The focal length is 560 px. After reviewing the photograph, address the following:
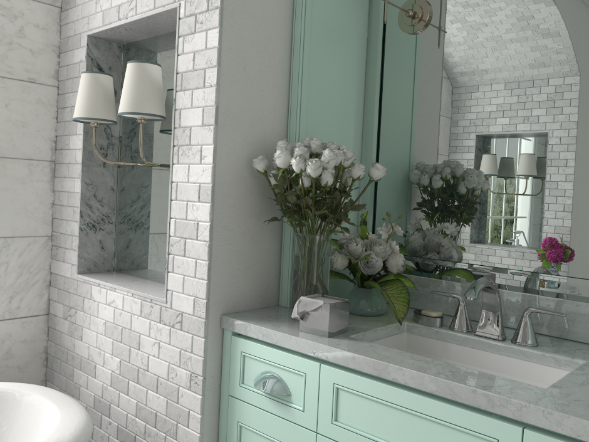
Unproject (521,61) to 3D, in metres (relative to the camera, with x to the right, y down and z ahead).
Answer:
(0.81, -0.57, 1.98)

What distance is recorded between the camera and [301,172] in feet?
5.89

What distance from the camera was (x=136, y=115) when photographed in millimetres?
2204

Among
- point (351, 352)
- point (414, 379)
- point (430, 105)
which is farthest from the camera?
point (430, 105)

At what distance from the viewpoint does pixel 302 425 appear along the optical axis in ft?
5.67

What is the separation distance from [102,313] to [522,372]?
167 centimetres

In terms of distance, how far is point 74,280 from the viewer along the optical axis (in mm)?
2571

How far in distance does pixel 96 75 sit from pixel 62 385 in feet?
4.76

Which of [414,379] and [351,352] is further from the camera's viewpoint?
[351,352]

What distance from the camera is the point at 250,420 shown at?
6.19ft

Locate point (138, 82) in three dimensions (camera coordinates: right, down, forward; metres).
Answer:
(-0.58, -0.52, 2.05)

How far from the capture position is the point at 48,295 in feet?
8.99

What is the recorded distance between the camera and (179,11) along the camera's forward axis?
2.02 m

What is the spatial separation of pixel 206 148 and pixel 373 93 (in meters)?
0.85

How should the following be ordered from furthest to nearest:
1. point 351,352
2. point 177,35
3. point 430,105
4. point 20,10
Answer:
point 20,10 > point 430,105 > point 177,35 > point 351,352

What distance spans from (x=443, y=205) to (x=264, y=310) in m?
0.81

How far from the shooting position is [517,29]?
1983 millimetres

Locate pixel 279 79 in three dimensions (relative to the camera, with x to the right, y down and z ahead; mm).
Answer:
(-56, -540, 2109)

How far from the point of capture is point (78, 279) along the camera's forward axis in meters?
2.54

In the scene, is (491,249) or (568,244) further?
(491,249)

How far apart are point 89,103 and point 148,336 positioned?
3.25 ft

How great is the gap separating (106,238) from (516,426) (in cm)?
198

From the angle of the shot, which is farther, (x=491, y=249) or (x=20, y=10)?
(x=20, y=10)
